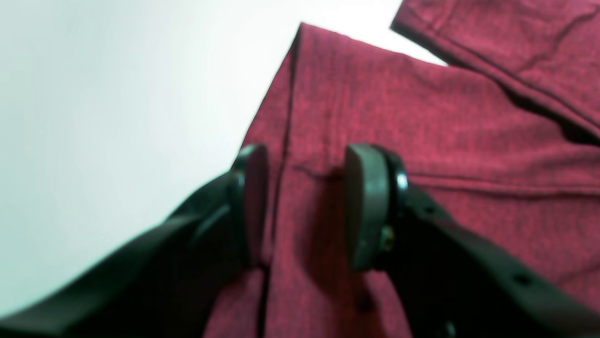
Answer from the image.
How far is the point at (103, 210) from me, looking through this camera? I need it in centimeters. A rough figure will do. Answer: 13
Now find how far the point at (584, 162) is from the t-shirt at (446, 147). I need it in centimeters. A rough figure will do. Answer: 6
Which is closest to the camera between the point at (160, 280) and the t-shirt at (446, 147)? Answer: point at (160, 280)
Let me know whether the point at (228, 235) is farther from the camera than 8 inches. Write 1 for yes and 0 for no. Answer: 0
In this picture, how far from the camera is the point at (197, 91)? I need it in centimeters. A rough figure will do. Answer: 14
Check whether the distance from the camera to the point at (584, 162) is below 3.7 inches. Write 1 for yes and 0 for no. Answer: 0
